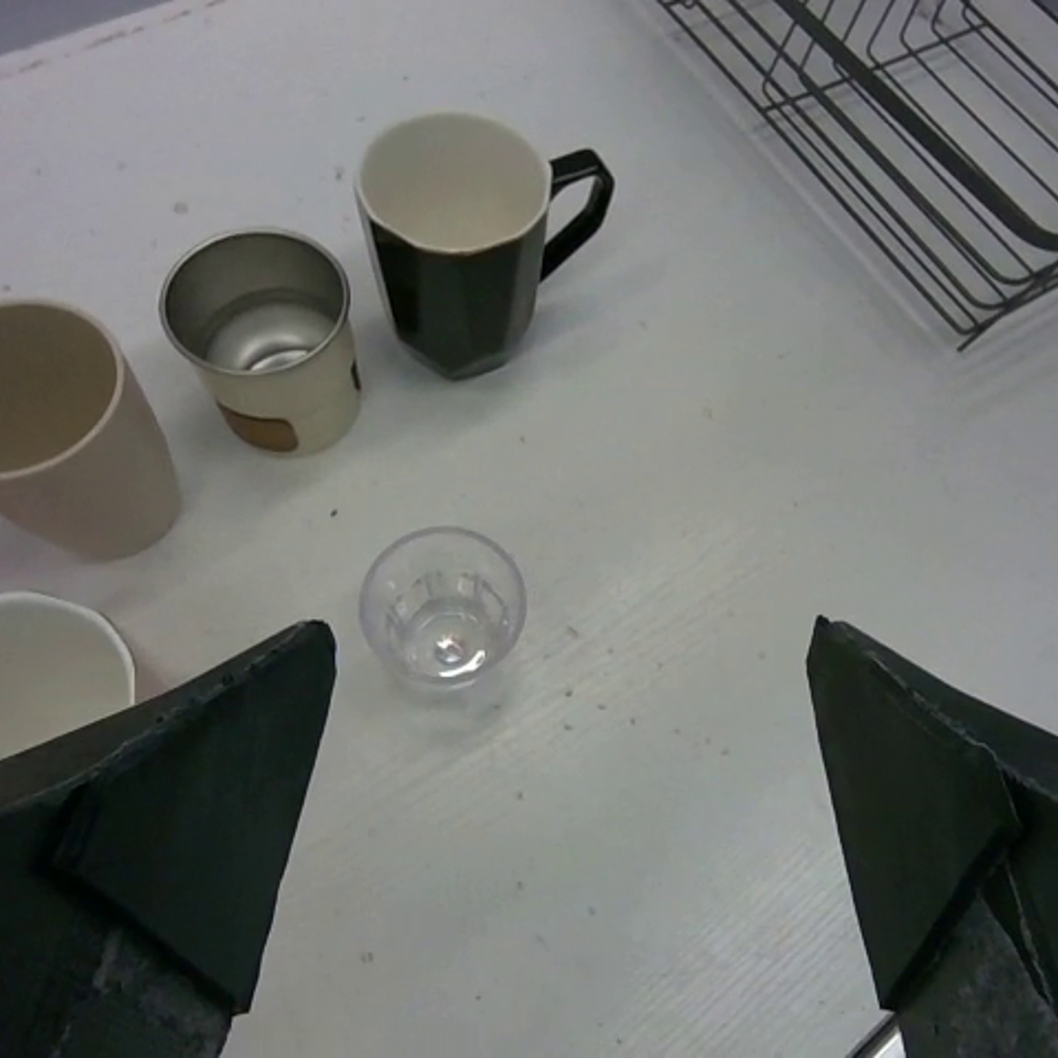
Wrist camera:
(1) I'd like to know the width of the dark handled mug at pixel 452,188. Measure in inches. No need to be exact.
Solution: ~4 inches
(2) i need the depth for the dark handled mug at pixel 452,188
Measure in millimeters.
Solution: ~378 millimeters
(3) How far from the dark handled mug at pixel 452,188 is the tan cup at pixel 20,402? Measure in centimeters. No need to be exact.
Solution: ~20 centimeters
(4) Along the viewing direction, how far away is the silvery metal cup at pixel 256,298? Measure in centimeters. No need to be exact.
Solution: ~40 centimeters
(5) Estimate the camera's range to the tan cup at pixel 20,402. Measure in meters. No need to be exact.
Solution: ~0.35 meters
